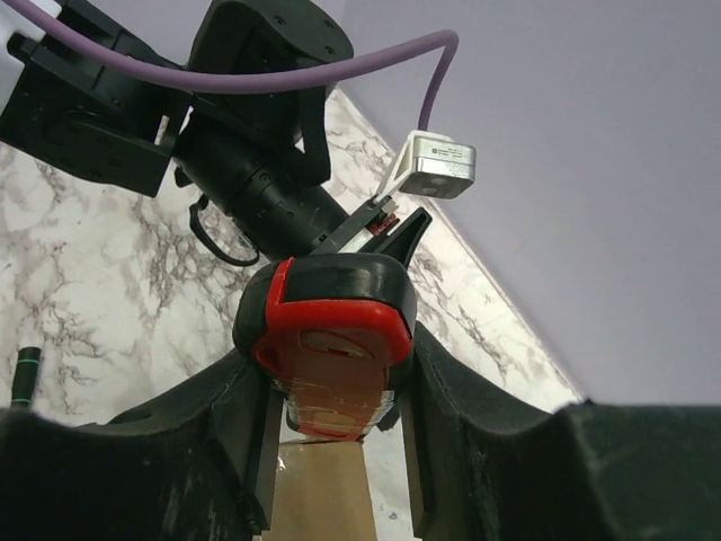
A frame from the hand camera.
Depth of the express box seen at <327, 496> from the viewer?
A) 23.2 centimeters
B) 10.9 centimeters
A
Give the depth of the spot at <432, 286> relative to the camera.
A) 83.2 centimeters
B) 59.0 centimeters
B
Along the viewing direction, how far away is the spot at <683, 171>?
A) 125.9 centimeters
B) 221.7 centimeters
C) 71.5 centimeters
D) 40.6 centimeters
D
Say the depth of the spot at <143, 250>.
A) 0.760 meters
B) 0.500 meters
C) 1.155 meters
B
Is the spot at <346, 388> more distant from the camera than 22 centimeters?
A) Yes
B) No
B
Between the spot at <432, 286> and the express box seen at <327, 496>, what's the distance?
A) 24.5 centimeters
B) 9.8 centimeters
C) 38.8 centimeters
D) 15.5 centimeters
C
